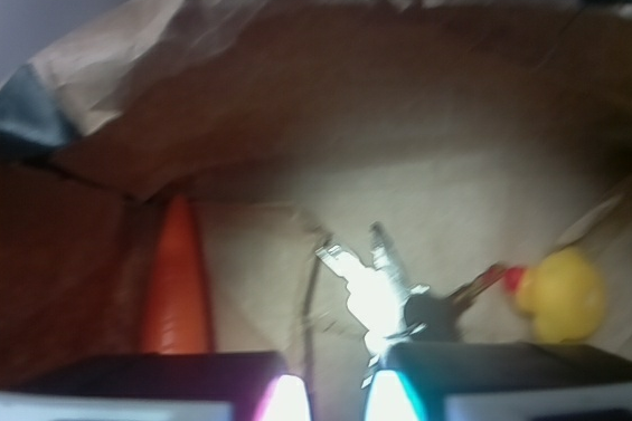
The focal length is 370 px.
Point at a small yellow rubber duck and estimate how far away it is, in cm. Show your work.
Pixel: (562, 292)
Endpoints: (524, 312), (603, 282)
Apparent span = √((603 − 524)² + (312 − 282)²) = 85 px
Real span ≈ 2.8 cm
Distance = focal length × real span / apparent span = 370 × 2.8 / 85 = 12.2 cm
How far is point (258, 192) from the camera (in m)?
0.179
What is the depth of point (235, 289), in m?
0.175
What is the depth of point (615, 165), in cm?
13.9
